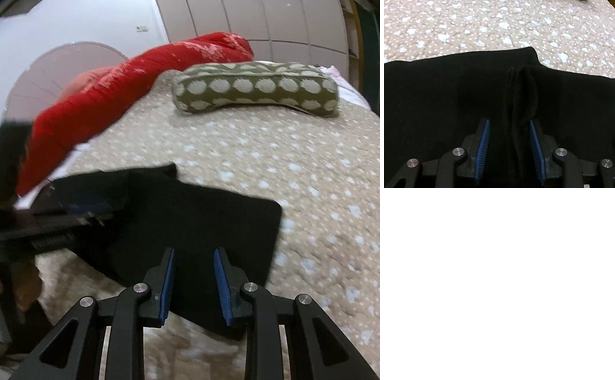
quick check: the surface at (442, 66) or the bed @ (485, 23) closer to cam? Answer: surface at (442, 66)
From this vantage point, how far off is the pants @ (410, 123), in m? Just the number. Answer: 0.119
How do the surface at (509, 14) and the surface at (455, 54) compare, which is closer to the camera? Answer: surface at (455, 54)
